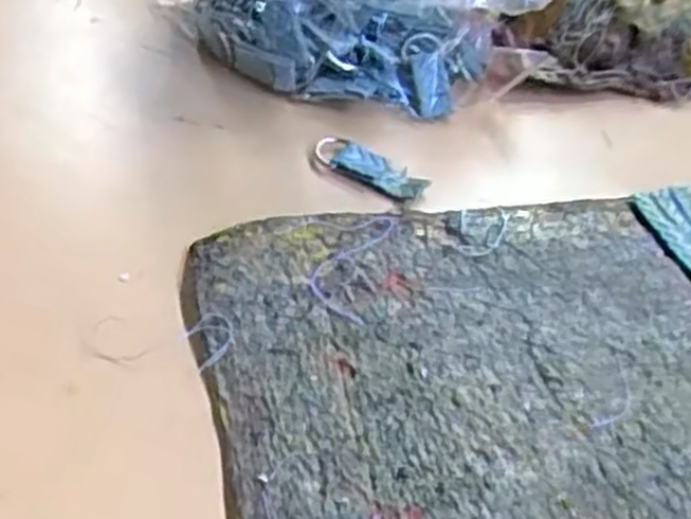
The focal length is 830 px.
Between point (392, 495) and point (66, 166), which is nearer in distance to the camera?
point (392, 495)

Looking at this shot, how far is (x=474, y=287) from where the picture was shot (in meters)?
0.365

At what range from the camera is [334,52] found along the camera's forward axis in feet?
1.477

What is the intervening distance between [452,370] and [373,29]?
0.219 meters

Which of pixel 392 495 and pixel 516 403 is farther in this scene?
pixel 516 403

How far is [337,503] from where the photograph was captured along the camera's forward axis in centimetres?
28.1

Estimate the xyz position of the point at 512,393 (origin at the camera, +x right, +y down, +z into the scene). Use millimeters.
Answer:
(65, 52, 326)

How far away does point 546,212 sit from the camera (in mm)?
408

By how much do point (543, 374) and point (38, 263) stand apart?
0.713ft

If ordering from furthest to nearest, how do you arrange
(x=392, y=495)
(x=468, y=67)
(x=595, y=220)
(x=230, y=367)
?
(x=468, y=67) → (x=595, y=220) → (x=230, y=367) → (x=392, y=495)

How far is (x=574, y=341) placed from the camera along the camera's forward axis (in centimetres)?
34.9

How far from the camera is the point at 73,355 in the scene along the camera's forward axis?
31.4cm

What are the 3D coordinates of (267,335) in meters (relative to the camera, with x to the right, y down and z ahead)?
(-0.031, 0.030, 0.329)

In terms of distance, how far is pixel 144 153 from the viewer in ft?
1.352

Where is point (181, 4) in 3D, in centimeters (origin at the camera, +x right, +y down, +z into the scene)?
(-10.0, -15.6, 50.1)

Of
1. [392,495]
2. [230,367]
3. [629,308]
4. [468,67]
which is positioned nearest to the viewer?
[392,495]

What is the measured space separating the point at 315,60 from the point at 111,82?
0.113 metres

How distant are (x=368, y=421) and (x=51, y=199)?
188 millimetres

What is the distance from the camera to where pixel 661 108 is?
49.9 centimetres

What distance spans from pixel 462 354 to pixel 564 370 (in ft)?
0.136

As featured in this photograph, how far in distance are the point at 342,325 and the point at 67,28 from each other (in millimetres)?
271

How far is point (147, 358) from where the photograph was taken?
12.54 inches

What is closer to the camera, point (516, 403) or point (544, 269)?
point (516, 403)
